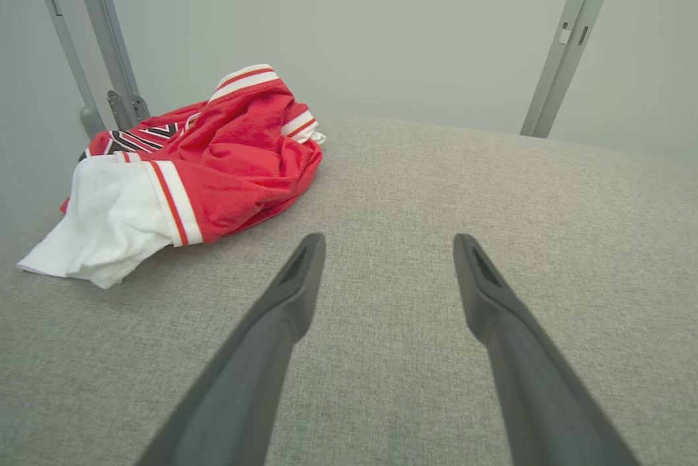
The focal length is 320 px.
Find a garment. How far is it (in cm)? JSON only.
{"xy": [182, 179], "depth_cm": 20.3}
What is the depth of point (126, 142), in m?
0.269
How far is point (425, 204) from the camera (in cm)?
27.5
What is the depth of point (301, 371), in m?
0.167
